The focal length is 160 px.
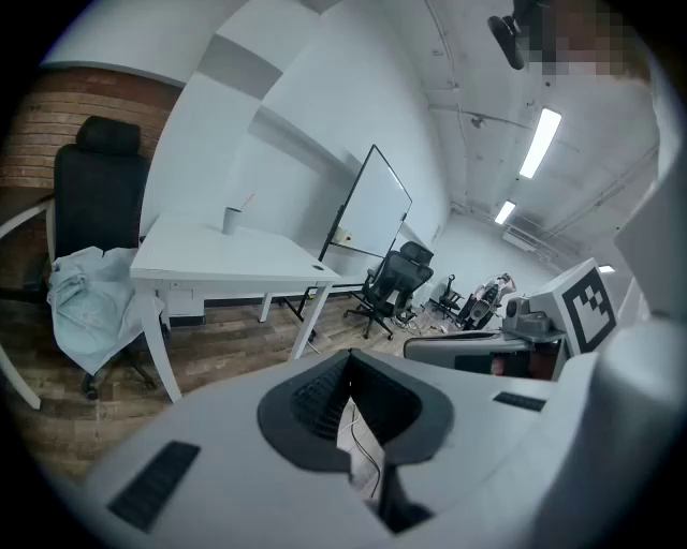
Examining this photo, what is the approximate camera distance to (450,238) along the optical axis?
4.562 metres

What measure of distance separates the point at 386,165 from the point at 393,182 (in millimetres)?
243

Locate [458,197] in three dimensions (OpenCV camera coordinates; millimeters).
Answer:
(3061, -2024, 3611)

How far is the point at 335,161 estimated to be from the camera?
121.4cm

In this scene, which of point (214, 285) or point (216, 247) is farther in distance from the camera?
point (216, 247)

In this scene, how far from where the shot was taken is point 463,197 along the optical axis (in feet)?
11.374

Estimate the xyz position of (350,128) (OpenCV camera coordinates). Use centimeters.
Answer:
(4.1, -114.1, 102.2)

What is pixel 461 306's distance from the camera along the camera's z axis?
4.109 m

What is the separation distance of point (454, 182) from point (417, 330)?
341.0cm

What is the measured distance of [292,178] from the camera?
109.7 cm

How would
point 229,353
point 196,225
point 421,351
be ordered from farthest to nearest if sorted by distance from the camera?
point 229,353, point 196,225, point 421,351

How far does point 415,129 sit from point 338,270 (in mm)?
2095

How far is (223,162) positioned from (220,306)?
42.00 inches

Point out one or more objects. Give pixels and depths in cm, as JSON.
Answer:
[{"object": "white table", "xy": [216, 256], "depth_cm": 44.3}, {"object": "thin stick", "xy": [246, 203], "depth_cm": 96.1}, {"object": "cup", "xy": [233, 220], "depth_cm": 63.0}]

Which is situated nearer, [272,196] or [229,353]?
[229,353]

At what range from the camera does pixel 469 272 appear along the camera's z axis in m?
4.116

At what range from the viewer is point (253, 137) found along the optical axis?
2.488 feet

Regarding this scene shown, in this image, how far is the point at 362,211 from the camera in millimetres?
1388
